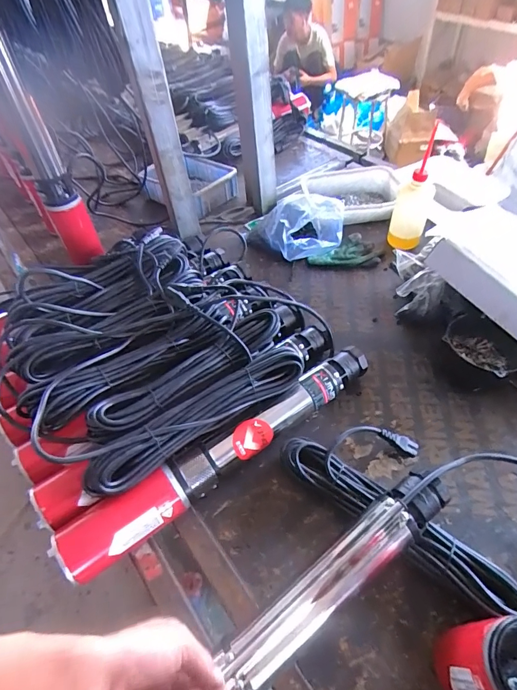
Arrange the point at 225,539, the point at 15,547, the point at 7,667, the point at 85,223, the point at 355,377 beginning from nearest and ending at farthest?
the point at 7,667
the point at 225,539
the point at 355,377
the point at 85,223
the point at 15,547

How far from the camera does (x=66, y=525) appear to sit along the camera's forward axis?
51.0 cm

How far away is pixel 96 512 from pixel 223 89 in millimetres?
1525

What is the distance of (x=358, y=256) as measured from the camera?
0.922 meters

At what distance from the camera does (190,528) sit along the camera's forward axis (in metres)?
0.566

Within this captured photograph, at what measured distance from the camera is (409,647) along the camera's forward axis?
45.8cm

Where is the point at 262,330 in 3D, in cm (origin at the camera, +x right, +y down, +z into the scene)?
(0.7, -2.5, 65.5)

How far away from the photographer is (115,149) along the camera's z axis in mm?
1353

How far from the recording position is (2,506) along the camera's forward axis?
149.1cm

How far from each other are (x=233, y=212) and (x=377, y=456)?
786 mm

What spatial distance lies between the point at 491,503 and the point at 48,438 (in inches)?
25.53

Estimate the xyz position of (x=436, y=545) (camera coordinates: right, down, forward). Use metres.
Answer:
(0.223, 0.251, 0.488)

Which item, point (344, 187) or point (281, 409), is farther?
point (344, 187)

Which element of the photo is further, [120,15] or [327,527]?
[120,15]

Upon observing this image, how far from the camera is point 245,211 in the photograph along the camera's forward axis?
1.104 meters

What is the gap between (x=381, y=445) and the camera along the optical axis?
2.041ft

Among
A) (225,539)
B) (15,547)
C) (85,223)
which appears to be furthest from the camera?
(15,547)

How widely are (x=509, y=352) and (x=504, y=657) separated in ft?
1.681

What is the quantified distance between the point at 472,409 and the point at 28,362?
72.0cm

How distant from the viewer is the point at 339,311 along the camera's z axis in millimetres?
805

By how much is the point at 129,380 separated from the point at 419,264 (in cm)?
62.6

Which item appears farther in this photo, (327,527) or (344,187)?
(344,187)

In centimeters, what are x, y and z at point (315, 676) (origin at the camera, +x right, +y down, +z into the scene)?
(6.6, 38.3, 45.0)
